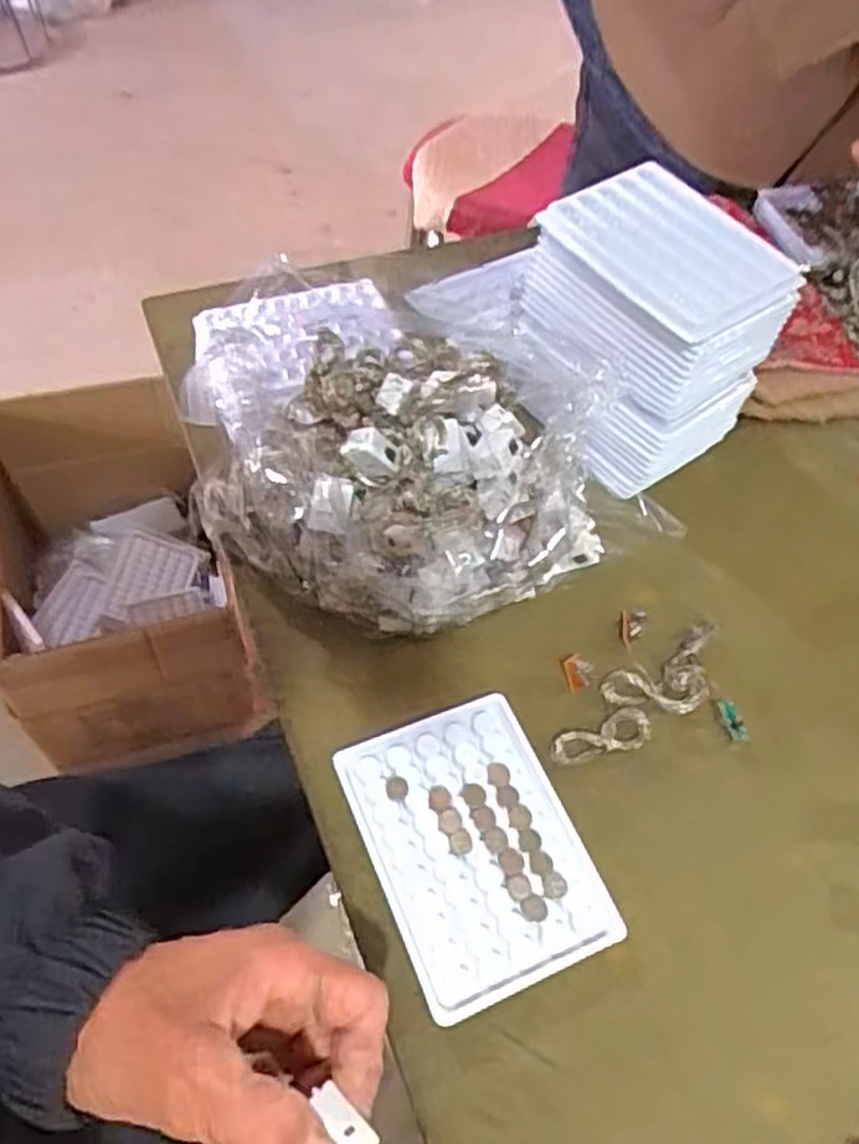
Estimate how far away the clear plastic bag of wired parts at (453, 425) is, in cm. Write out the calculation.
Endpoints: (198, 512), (665, 512)
Real size ≈ 25.4 cm
Apparent size = 665 - 198 = 467 px
Focal length ≈ 840 px
Distance = focal length · real size / apparent size = 840 · 25.4 / 467 = 45.7 cm
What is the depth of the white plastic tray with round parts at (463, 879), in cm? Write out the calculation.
Endpoints: (406, 726), (535, 985)
Real size ≈ 13.7 cm
Apparent size = √((535 - 406)² + (985 - 726)²) = 289 px
Distance = focal length · real size / apparent size = 840 · 13.7 / 289 = 39.8 cm
